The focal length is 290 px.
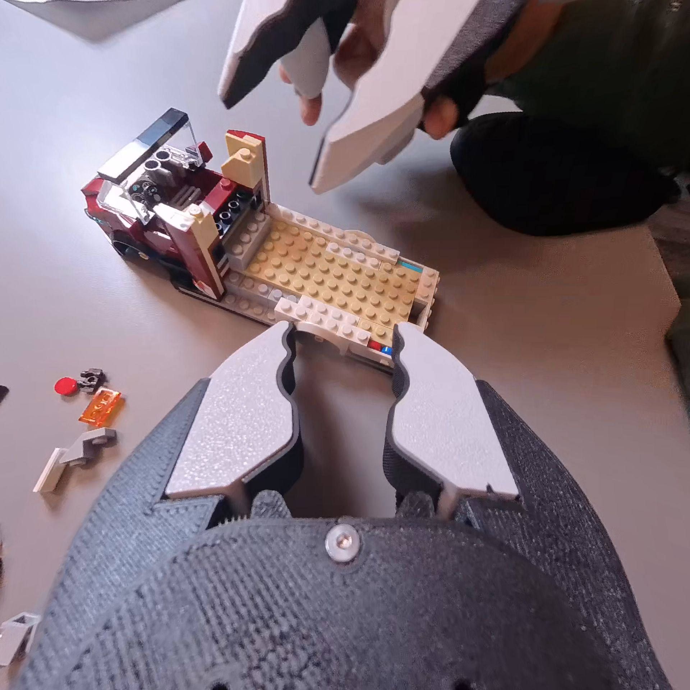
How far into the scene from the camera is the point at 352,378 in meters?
0.157

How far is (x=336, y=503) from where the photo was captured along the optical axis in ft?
0.433

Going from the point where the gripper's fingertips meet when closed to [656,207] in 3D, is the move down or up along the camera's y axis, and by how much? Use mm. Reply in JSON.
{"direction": "up", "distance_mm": 107}

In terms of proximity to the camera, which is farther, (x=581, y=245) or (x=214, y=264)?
(x=581, y=245)

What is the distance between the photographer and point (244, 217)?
0.148m

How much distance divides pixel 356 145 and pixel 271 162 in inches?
4.65

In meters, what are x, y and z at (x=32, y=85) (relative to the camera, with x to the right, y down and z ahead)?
(-0.222, -0.184, 0.206)

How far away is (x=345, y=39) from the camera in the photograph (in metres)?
0.162

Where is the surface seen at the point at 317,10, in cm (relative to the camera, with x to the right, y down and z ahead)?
(-1.2, -14.9, 12.9)

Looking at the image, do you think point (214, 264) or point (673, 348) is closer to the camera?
point (214, 264)

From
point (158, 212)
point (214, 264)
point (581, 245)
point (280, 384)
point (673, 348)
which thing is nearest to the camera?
point (280, 384)

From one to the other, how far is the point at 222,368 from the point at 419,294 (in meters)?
0.109

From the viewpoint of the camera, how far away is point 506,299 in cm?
19.5

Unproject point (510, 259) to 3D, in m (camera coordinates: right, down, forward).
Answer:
(0.120, -0.062, 0.211)

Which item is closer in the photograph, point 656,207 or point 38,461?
point 38,461

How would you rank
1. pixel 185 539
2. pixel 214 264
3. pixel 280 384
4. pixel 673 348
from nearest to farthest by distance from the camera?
1. pixel 185 539
2. pixel 280 384
3. pixel 214 264
4. pixel 673 348

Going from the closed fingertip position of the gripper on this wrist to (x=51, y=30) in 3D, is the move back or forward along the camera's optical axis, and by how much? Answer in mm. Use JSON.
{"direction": "forward", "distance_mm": 89}

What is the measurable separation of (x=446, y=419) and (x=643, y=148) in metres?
0.310

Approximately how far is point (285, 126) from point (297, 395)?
21.8cm

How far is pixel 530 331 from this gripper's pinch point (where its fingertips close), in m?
0.128

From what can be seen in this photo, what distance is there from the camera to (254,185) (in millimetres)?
142

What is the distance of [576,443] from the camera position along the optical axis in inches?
6.35

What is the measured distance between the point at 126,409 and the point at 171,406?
1.9 centimetres

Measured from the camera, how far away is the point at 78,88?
211 millimetres

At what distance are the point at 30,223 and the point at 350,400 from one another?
20.6cm

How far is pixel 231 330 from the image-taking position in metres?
0.157

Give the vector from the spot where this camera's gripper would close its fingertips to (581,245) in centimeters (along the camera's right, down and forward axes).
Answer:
(18.7, -6.9, 8.4)
